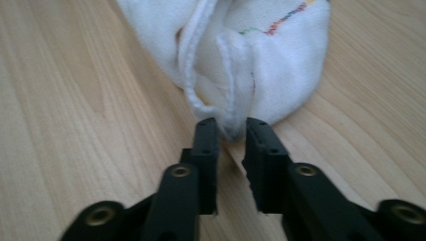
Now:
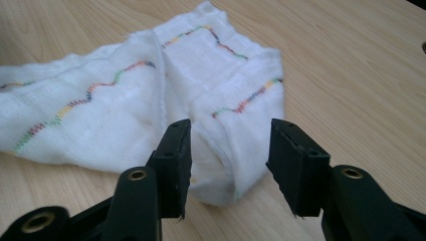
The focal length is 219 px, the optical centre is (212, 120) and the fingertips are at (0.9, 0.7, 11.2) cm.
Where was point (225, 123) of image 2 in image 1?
[253, 43]
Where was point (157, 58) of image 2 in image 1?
out of view
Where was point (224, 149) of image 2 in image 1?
[241, 75]
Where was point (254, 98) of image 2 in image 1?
[291, 17]
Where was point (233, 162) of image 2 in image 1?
[249, 93]
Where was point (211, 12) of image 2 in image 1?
out of view
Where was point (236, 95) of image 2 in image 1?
[268, 14]
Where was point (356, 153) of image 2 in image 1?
[419, 95]
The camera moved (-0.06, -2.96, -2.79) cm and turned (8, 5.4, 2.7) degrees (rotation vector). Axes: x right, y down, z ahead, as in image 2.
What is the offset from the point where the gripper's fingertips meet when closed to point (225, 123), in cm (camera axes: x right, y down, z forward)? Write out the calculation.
Same point in image 1: (253, 43)
Lens distortion: small
Corrected for the turn = (253, 43) rotated by (-8, -5.4, -2.7) degrees = (228, 75)
Disparity in y = 75 − 123 = -48 px
Pixels from centre = 75 − 120 = -45 px
Depth = (focal length × move down − pixels from centre × move ahead) ÷ disparity = (219 × (-2.96) − (-45) × (-2.79)) ÷ (-48) = (-648.24 − 125.55) ÷ (-48) = -773.79 ÷ (-48) = 16.1 cm
Right of the camera = (x − centre x) × depth ÷ focal length = (225 − 212) × 16.1 ÷ 219 = 1.0 cm
Down from the camera = (y − centre y) × depth ÷ focal length = (123 − 120) × 16.1 ÷ 219 = 0.2 cm
From the fingertips = (right, down, depth) − fingertips = (1.0, 0.2, 16.1) − (0.9, 0.7, 11.2) = (0.1, -0.5, 4.9) cm
Between the fingers? no
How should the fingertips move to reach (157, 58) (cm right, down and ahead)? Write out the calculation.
Same point in image 1: out of view, so can't triangulate
Depth by eye ≈ 18.7 cm
Right of the camera = (x − centre x) × depth ÷ focal length = (157 − 212) × 18.7 ÷ 219 = -4.7 cm
Down from the camera = (y − centre y) × depth ÷ focal length = (58 − 120) × 18.7 ÷ 219 = -5.3 cm
From the fingertips = (right, down, depth) − fingertips = (-4.7, -5.3, 18.7) − (0.9, 0.7, 11.2) = (-5.6, -6.0, 7.5) cm
Between the fingers? no
